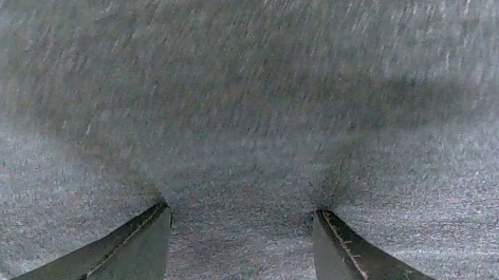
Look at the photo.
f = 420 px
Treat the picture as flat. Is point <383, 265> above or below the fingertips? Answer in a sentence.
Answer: In the picture, point <383, 265> is below the fingertips.
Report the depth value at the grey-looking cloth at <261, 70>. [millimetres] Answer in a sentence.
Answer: It's about 87 mm away.
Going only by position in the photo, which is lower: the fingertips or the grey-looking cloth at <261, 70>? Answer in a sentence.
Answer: The fingertips are lower in the photo.
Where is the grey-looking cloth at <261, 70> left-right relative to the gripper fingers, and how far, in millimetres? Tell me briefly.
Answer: Just about 7 mm to the right.
